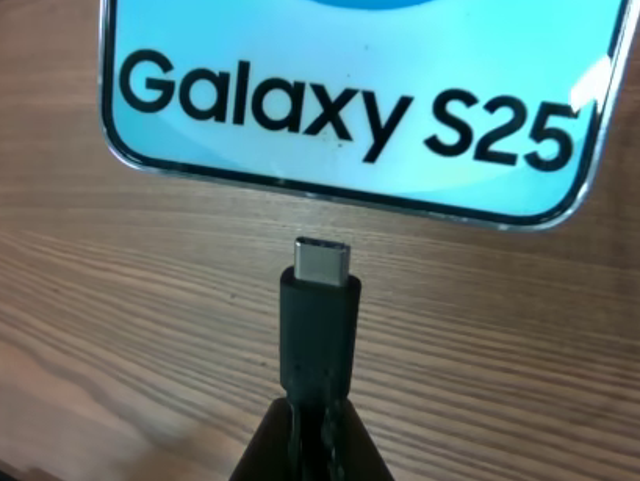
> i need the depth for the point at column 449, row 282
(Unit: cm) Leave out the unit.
30.8
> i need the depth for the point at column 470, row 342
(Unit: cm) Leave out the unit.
30.1
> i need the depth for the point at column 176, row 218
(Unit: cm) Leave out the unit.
40.8
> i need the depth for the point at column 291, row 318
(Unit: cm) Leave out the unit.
8.5
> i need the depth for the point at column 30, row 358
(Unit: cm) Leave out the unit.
47.8
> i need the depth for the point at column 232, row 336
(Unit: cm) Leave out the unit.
37.6
